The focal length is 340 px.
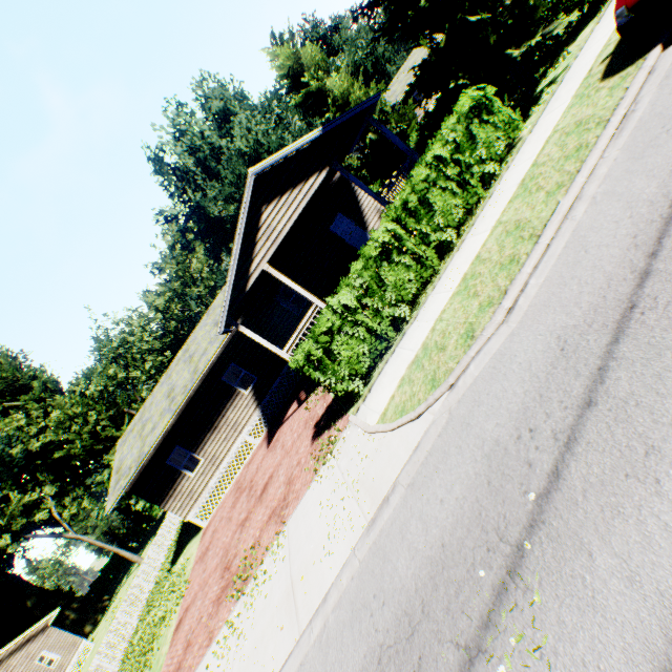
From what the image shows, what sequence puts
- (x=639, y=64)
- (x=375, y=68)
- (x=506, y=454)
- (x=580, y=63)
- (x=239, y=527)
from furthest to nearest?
(x=375, y=68)
(x=239, y=527)
(x=580, y=63)
(x=639, y=64)
(x=506, y=454)

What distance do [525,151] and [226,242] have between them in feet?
155

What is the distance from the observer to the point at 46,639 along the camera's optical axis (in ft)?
95.5

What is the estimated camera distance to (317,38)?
59.8 meters

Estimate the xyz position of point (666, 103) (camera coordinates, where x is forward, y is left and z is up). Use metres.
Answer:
(5.30, -5.21, 3.67)

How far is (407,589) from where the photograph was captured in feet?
13.8

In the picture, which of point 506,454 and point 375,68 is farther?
point 375,68

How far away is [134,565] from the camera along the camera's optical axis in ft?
140

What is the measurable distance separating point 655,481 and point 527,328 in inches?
107

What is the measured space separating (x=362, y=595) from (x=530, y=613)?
2.61 m

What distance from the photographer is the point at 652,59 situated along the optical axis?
620 centimetres

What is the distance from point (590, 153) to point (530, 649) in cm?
744

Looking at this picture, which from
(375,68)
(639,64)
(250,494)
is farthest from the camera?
(375,68)

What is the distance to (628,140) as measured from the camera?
560 centimetres

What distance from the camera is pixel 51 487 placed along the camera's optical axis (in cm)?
3647

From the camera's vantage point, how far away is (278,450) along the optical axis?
13.6 m

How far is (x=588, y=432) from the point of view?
340cm

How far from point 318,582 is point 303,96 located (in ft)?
77.7

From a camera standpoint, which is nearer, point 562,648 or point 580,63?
point 562,648

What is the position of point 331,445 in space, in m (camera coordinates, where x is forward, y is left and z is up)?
(9.12, 0.13, -2.98)

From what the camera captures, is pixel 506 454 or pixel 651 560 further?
pixel 506 454

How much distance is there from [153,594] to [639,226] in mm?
26088

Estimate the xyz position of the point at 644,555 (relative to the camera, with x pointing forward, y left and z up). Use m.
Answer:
(2.52, -2.31, -1.65)
